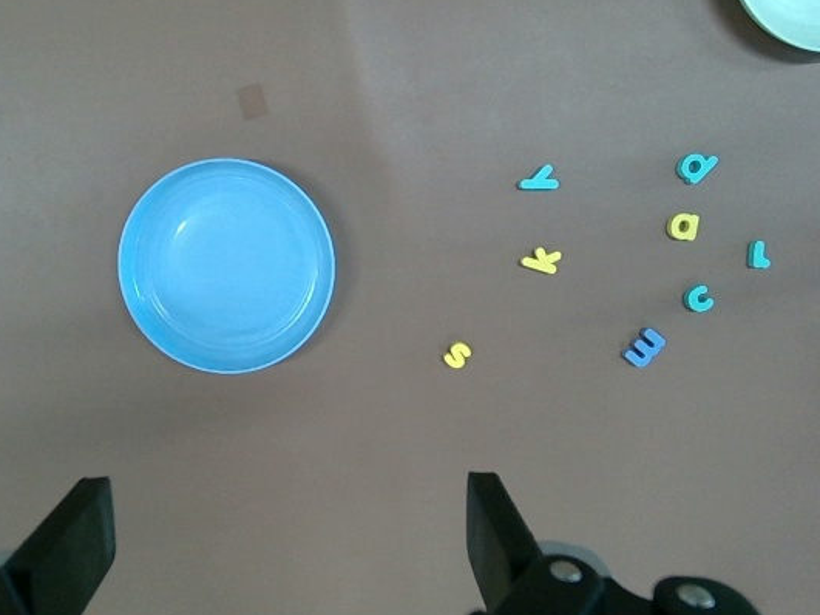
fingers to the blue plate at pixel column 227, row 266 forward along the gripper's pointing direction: 0.402 m
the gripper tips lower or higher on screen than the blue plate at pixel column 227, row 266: lower
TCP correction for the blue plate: 0.087 m left; 0.021 m up
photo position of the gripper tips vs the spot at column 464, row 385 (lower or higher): lower
